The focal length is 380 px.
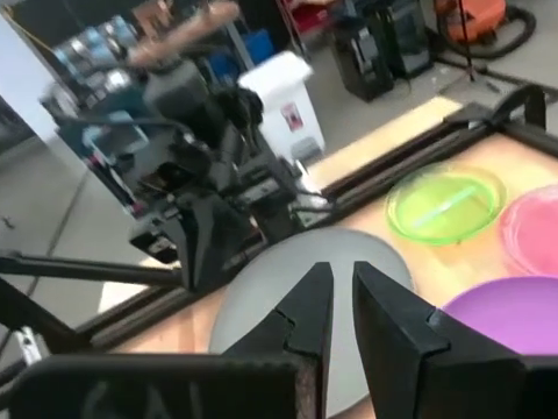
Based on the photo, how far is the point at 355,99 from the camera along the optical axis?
9.592 ft

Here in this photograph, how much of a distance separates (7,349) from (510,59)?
11.542ft

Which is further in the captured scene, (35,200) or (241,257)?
(35,200)

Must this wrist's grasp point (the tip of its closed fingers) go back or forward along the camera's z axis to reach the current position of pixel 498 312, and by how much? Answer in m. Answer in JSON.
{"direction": "forward", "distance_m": 0.232}

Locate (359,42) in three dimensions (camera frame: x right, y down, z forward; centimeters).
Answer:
(57.7, -118.6, 265.1)

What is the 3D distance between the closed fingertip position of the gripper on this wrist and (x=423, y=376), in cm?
5.2

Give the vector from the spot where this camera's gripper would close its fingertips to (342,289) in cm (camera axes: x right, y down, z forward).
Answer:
(6.1, 7.8, 35.0)

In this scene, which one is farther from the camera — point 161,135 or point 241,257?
point 241,257

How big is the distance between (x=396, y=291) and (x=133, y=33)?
3.052 m

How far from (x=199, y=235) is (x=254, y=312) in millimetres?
198

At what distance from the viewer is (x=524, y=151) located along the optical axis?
48.9 cm

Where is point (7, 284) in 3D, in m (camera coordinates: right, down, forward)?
(-0.337, 0.093, 0.487)

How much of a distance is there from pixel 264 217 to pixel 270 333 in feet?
1.518

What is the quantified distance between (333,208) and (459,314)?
24.9 cm

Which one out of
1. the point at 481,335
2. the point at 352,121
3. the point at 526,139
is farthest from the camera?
the point at 352,121

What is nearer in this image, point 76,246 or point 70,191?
point 76,246

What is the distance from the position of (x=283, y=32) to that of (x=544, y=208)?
3.905m

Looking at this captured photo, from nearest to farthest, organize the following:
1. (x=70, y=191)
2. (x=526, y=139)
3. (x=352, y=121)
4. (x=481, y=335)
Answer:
(x=481, y=335) < (x=526, y=139) < (x=352, y=121) < (x=70, y=191)

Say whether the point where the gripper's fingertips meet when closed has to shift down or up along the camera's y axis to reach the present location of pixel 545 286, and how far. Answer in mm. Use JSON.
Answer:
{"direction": "down", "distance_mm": 50}

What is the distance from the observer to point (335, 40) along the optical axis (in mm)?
2906

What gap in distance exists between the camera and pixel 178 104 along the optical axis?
1.184 ft

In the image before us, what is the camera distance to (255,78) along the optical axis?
237.0 centimetres

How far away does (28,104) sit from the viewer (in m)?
4.048

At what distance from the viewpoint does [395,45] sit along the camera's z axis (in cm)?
265.0

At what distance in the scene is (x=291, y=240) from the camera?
1.793 ft

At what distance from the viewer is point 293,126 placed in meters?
2.359

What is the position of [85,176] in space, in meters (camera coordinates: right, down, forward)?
(-2.001, -0.343, 4.033)
